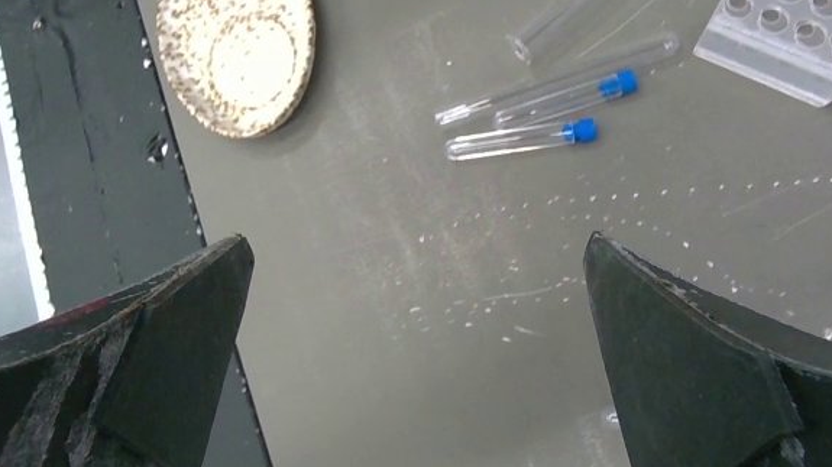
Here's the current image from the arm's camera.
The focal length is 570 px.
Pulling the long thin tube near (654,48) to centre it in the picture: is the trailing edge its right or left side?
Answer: Right.
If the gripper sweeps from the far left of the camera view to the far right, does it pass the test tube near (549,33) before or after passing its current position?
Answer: After.
